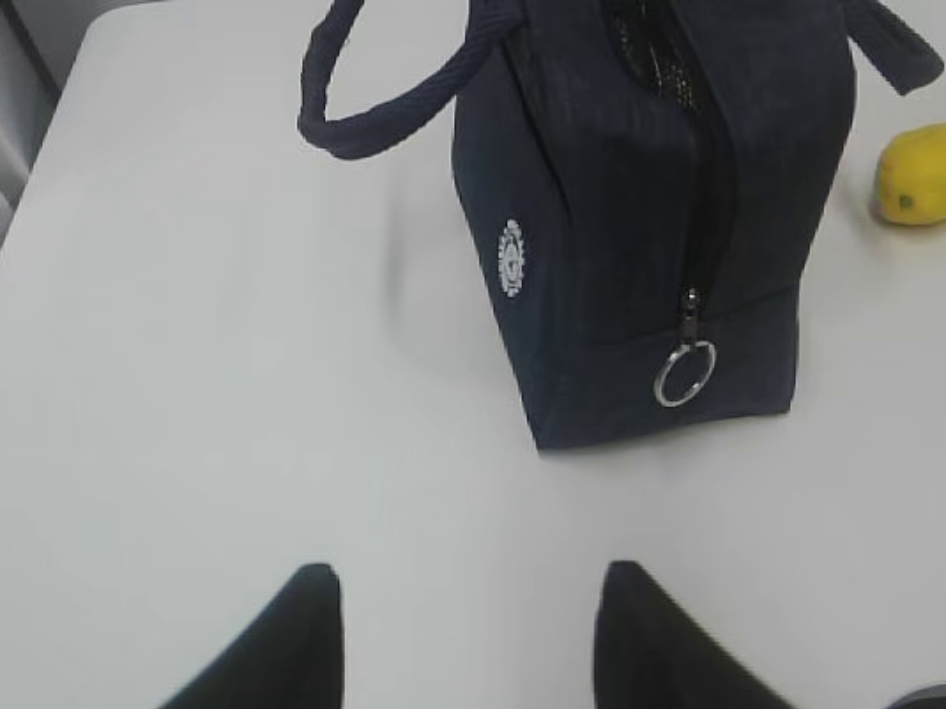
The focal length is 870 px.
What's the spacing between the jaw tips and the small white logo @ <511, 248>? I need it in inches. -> 8.3 in
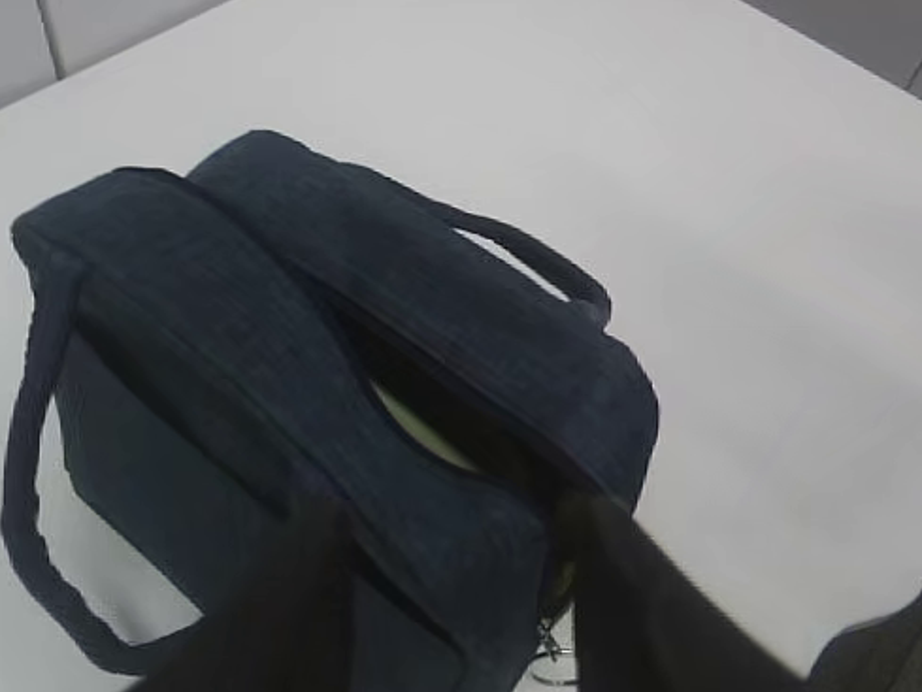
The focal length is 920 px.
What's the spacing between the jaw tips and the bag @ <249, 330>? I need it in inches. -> 7.2 in
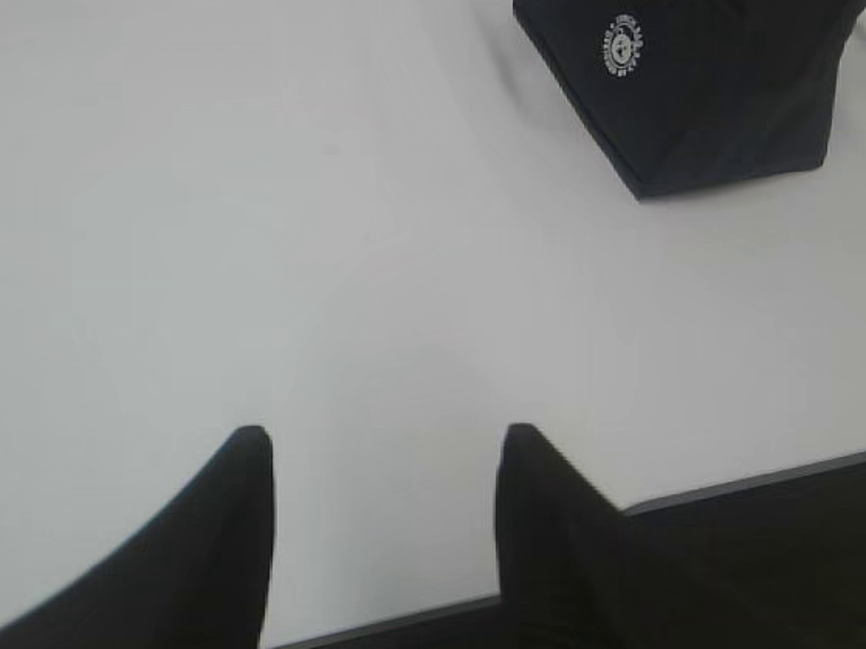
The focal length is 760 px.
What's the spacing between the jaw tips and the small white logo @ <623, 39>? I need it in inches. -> 15.2 in
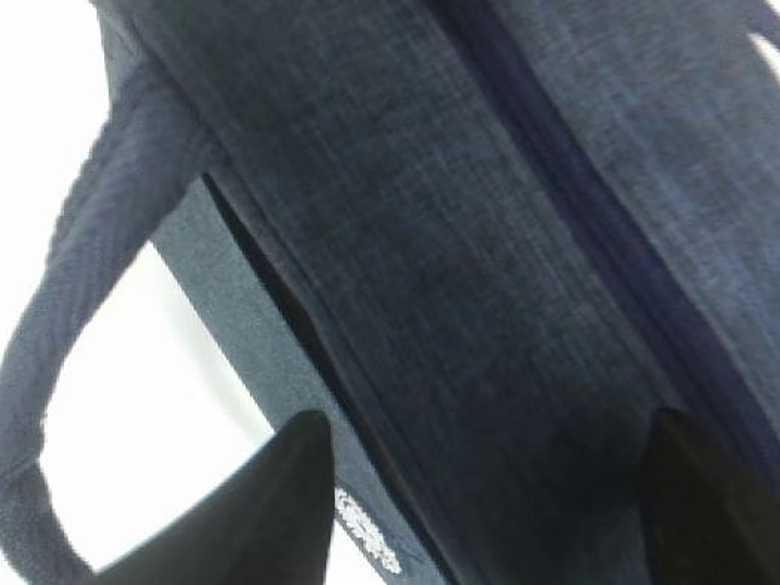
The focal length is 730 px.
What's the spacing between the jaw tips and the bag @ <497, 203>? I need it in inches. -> 1.8 in
